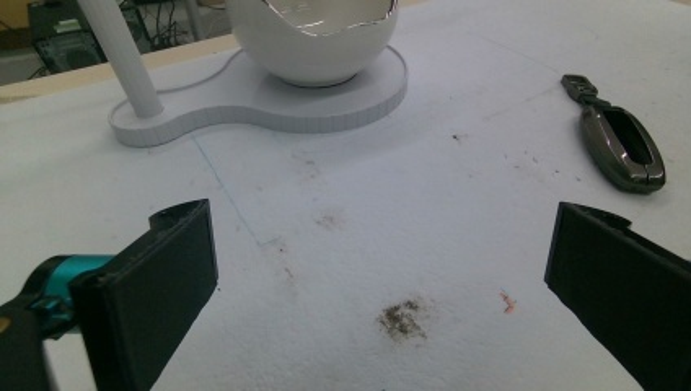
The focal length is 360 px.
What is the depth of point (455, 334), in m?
0.166
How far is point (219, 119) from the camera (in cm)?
28.2
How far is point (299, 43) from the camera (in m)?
0.244
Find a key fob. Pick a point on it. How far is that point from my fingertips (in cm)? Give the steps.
Where the fingertips would meet: at (375, 219), depth ≈ 11.4 cm
Key fob: at (623, 147), depth ≈ 24.1 cm
Ahead = object depth − fingertip depth = 24.1 − 11.4 = 12.7 cm
Right of the fingertips ≈ 18.1 cm
Down from the fingertips ≈ -4.1 cm
Total distance = √(ahead² + right² + down²) = √(12.7² + 18.1² + (-4.1)²) = 22.5 cm
